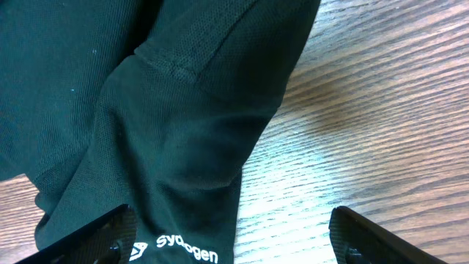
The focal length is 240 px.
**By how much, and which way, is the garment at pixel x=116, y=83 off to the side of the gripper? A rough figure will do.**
left 7 centimetres

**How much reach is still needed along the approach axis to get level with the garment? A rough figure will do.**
6 centimetres

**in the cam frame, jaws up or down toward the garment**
up

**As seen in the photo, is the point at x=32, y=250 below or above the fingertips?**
below

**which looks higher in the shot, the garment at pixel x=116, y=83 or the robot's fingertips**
the garment at pixel x=116, y=83

